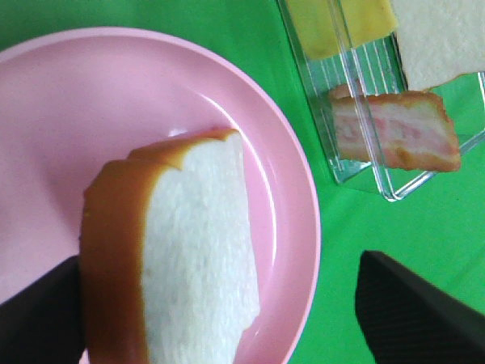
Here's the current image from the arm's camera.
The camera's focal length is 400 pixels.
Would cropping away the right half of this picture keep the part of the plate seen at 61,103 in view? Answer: Yes.
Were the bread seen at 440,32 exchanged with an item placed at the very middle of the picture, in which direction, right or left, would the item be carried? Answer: Right.
